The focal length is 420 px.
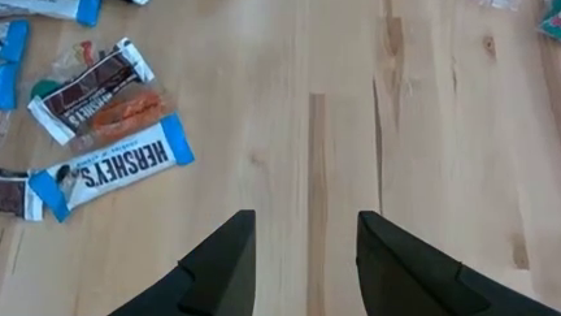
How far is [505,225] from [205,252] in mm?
233

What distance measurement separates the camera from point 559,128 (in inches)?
10.97

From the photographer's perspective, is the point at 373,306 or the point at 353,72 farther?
the point at 353,72

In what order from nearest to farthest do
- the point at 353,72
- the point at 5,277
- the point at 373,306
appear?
1. the point at 373,306
2. the point at 5,277
3. the point at 353,72

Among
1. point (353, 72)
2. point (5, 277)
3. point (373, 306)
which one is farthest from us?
point (353, 72)

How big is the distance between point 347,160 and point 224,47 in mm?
116

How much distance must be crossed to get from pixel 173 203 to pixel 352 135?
4.75 inches

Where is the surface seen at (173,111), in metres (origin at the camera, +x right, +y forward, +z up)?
(-0.070, 0.279, 0.031)

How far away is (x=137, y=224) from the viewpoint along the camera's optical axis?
254 mm

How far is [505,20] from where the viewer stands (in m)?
0.307

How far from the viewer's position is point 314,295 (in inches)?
9.50

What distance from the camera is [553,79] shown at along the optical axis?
11.44 inches

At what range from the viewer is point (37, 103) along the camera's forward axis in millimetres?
248

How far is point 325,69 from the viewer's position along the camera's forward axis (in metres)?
0.292

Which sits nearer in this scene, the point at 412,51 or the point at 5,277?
the point at 5,277

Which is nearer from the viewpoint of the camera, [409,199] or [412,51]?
[409,199]

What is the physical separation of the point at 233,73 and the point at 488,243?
0.194 meters

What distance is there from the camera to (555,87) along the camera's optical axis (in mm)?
289

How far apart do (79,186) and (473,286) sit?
234 millimetres

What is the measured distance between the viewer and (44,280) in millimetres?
242

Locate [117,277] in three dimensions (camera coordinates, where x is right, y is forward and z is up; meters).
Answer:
(-0.094, 0.243, -0.069)

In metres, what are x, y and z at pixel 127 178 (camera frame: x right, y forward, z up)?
(-0.092, 0.255, -0.013)

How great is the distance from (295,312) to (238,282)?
0.577ft
